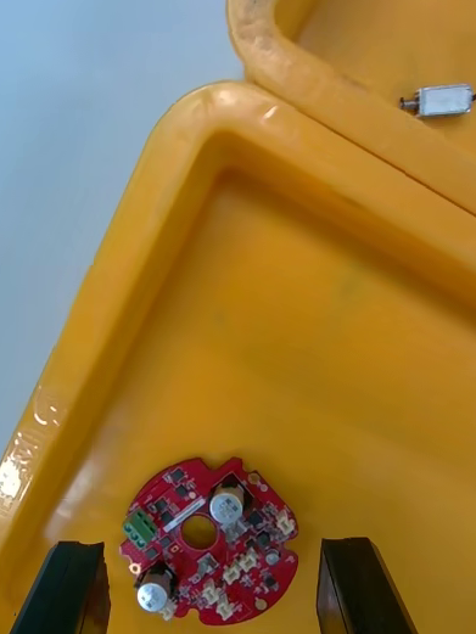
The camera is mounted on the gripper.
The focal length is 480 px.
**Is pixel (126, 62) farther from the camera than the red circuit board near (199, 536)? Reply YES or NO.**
NO.

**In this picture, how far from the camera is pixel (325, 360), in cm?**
About 23.3 centimetres from the camera.

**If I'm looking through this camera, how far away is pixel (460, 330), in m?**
0.231 metres from the camera.

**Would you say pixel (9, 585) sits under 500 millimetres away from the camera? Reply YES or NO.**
YES.

